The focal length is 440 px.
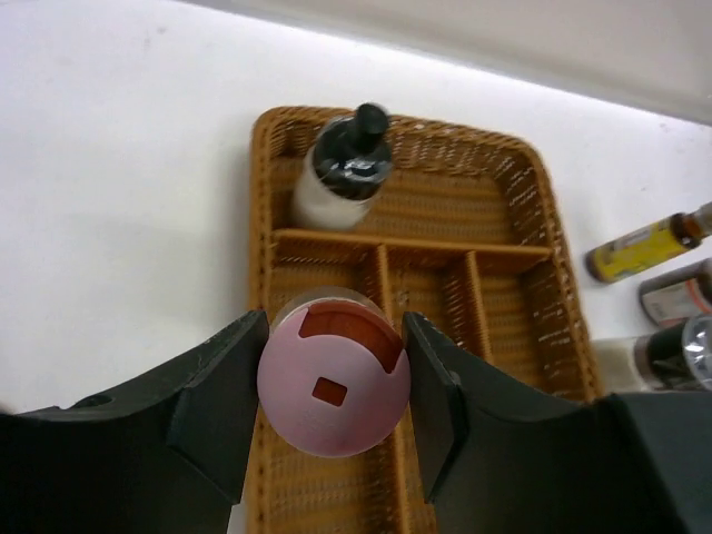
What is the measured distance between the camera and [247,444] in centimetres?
12.3

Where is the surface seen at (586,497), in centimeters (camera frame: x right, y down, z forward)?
(2.3, 2.1, 4.0)

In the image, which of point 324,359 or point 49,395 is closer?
point 324,359

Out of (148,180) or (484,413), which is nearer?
(484,413)

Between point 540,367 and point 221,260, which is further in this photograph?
point 540,367

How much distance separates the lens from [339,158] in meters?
0.300

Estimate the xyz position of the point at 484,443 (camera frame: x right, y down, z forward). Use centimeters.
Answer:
(1.9, 2.4, 6.0)

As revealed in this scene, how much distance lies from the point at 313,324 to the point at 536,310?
1.155 feet

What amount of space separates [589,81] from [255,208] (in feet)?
1.791

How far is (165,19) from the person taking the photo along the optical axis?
446mm

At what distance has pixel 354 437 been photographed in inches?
5.02

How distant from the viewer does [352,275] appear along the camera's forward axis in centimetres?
39.6

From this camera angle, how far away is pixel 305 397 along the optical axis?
0.126 meters

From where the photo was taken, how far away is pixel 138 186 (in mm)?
378

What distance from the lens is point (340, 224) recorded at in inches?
14.00

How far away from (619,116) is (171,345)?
64.6cm

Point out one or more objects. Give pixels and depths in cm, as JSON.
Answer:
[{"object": "pink-capped jar", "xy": [333, 384], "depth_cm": 12.7}]

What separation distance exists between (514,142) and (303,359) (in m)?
0.390
